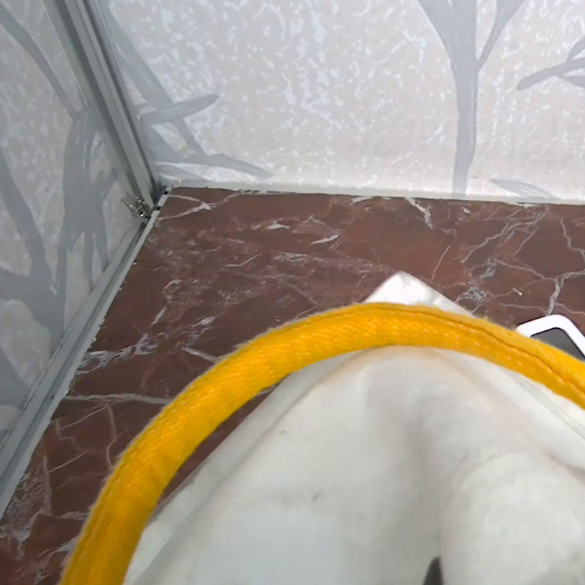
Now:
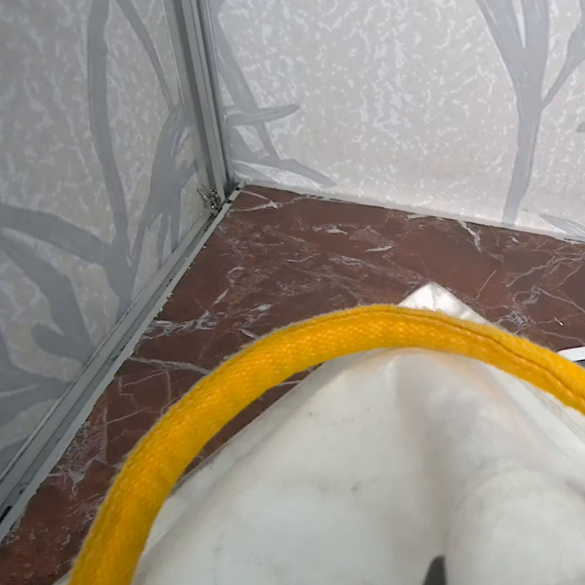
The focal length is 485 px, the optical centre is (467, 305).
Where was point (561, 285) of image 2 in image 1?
[518, 252]
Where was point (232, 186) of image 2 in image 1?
[159, 190]
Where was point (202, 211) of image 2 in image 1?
[131, 221]
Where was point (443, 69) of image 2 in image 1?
[368, 38]
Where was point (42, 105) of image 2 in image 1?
out of view
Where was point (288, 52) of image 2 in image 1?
[196, 37]
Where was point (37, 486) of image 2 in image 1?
out of view
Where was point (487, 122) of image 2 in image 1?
[423, 90]
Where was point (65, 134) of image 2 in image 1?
out of view
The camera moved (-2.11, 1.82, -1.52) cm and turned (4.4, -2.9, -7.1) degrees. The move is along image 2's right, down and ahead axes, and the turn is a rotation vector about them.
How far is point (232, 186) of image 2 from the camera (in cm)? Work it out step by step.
In image 1: (159, 190)
Lens distortion: small, but non-square pixels can throw off triangulation
Depth by eye ≈ 63.4 cm
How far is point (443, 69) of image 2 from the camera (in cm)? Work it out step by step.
In image 1: (368, 38)
Lens distortion: small, but non-square pixels can throw off triangulation
Depth by eye ≈ 56.2 cm
